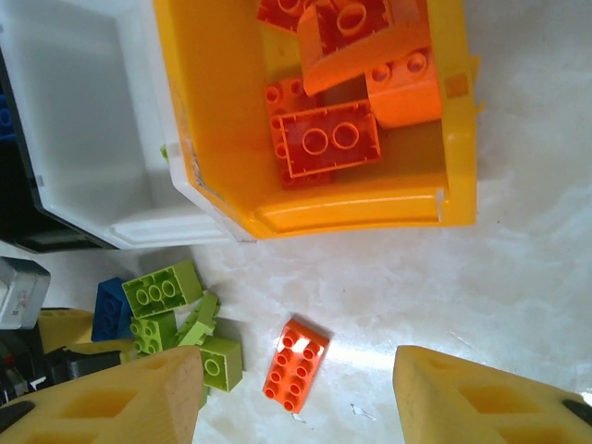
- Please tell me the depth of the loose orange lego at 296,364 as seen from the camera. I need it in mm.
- approximately 252mm
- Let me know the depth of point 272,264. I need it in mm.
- approximately 256mm
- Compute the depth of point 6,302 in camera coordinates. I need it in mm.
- approximately 237mm
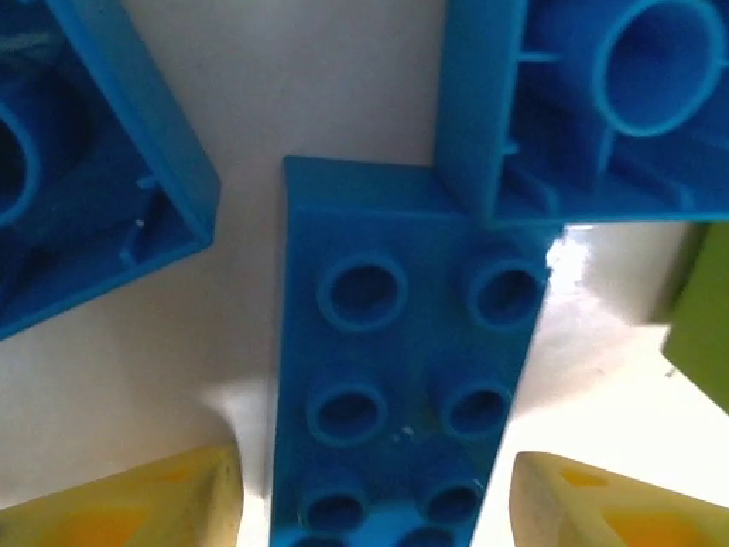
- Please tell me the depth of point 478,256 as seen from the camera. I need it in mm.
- approximately 61mm
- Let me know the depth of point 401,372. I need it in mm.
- approximately 67mm
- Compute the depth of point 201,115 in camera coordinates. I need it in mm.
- approximately 68mm
